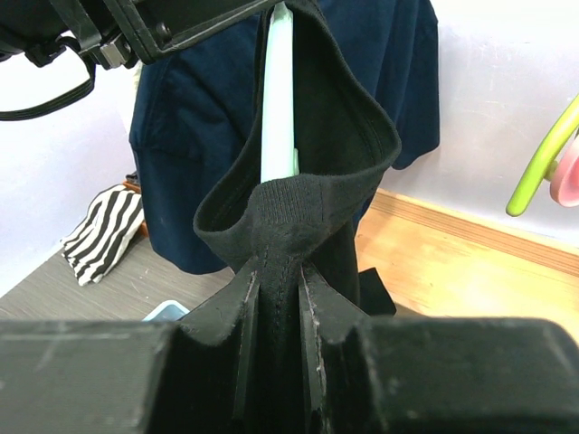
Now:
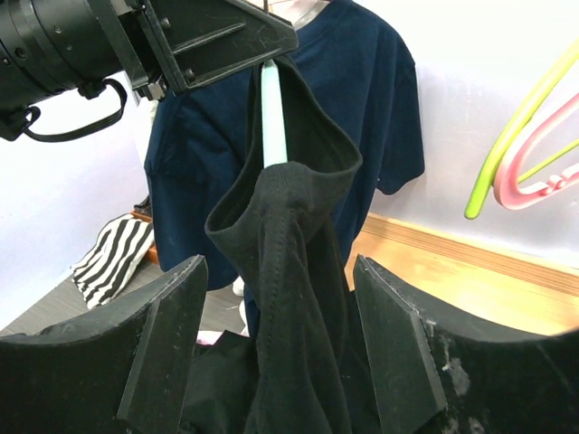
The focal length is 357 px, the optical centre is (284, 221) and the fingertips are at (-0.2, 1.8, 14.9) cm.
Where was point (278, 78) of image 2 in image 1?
[291, 34]
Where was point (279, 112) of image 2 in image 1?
[287, 91]
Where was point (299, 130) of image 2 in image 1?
[318, 107]
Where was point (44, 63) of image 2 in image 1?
out of view
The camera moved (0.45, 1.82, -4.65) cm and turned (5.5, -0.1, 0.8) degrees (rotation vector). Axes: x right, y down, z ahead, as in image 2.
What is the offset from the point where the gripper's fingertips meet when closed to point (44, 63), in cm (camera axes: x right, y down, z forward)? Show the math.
Match in image 1: out of view, so can't triangulate
Depth: about 20.0 cm
Right of the camera: about -13.7 cm
Down from the camera: about -9.0 cm
Offset = (right, down, depth) - fingertips = (-13.7, -9.0, 20.0) - (-0.2, 1.8, 14.9) = (-13.5, -10.8, 5.1) cm
Between the fingers? no
